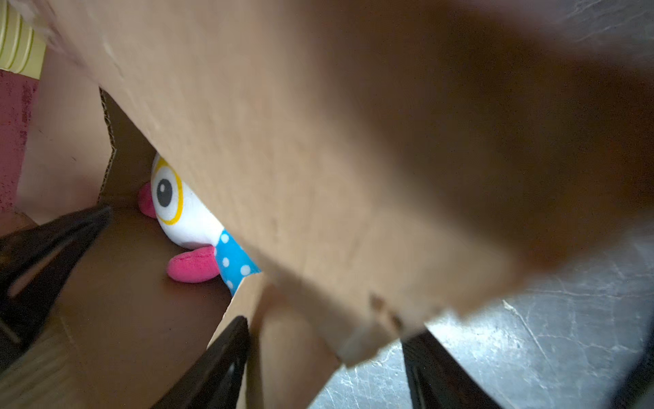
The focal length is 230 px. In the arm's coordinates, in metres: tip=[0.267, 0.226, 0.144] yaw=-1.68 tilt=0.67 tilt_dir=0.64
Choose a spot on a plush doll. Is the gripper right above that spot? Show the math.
Plush doll: pixel (169, 202)
Where the gripper would land: (389, 258)
Offset right in the image ≈ -0.152 m
Offset up in the image ≈ 0.049 m
Image right, in the arm's axes = (cos(yaw), sin(yaw)) = (cos(-1.68), sin(-1.68)) = (-0.109, -0.994)
Image up, in the arm's axes = (-sin(yaw), cos(yaw)) = (0.994, -0.109)
Move = offset right × image right + offset up × image up = -0.152 × (-0.109, -0.994) + 0.049 × (0.994, -0.109) = (0.065, 0.146) m
Target = tip + move = (0.267, 0.226) + (0.065, 0.146) = (0.332, 0.372) m
Length of the move = √(0.065² + 0.146²) = 0.160 m
Lined up (within 0.02 m)? 0.160 ≥ 0.02, so no
